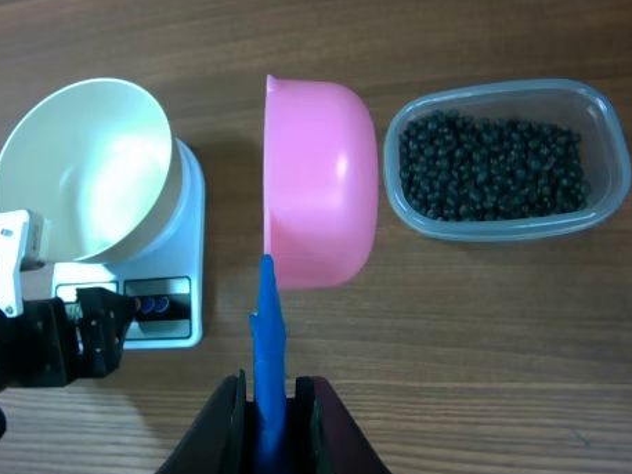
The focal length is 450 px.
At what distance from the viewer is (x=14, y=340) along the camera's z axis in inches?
11.28

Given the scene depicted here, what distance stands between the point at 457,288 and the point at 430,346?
0.174 ft

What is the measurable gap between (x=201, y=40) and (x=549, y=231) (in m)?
0.413

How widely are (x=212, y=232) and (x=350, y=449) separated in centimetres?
38.3

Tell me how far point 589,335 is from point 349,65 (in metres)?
0.325

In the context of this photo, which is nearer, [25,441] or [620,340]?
[620,340]

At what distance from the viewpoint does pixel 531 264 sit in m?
0.382

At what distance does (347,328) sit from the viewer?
0.386 m

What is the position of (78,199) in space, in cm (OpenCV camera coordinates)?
(-23.2, -3.7, 41.7)

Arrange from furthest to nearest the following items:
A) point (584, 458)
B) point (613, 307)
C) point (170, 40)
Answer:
point (170, 40)
point (613, 307)
point (584, 458)

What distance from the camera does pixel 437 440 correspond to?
13.84 inches

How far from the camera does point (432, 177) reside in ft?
1.137

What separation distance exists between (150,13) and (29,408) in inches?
18.32

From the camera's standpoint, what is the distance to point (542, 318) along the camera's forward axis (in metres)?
0.368

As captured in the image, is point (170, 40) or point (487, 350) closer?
point (487, 350)

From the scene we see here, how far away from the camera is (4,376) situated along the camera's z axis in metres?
0.277

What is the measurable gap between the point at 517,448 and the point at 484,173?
0.678 ft

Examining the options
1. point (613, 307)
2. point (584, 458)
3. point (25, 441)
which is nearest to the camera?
point (584, 458)

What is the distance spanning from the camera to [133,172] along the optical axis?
1.369ft

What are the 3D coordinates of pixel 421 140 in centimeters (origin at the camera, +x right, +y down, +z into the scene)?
(8.0, -7.5, 35.5)

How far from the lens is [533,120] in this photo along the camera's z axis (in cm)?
37.4

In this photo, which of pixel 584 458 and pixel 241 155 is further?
pixel 241 155

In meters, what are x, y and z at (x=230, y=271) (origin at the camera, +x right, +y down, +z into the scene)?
(-0.081, 0.032, 0.416)
